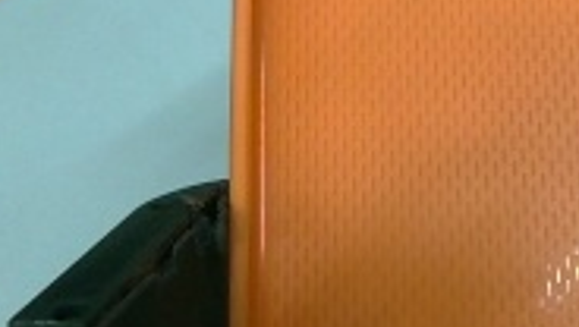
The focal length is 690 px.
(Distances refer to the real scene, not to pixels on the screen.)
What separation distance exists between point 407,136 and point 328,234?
0.055 feet

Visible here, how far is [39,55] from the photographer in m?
0.301

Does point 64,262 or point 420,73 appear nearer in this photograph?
point 420,73

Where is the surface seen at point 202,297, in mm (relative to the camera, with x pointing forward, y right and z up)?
(83, -10, -16)

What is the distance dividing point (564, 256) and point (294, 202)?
3.6 centimetres

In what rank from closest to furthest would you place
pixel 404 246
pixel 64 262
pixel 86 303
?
pixel 86 303 → pixel 404 246 → pixel 64 262

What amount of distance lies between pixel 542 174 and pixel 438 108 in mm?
17

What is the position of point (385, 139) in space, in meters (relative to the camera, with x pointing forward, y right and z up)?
(0.092, 0.013, 0.003)

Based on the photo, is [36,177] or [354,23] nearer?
[354,23]

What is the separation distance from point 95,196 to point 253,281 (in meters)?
0.173

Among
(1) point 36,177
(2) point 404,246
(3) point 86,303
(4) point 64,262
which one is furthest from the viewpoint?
(1) point 36,177

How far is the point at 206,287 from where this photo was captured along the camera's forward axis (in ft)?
0.277

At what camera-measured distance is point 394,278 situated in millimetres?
88

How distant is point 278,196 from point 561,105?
4.0 centimetres

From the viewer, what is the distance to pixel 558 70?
9.0cm

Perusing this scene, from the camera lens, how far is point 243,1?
96mm

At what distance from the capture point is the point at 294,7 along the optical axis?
0.323ft

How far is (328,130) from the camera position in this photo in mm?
94

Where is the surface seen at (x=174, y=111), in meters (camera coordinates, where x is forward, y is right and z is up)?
(0.263, -0.040, 0.018)

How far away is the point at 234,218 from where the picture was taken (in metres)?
0.090

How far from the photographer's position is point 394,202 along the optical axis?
9.0 centimetres

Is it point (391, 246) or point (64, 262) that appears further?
point (64, 262)
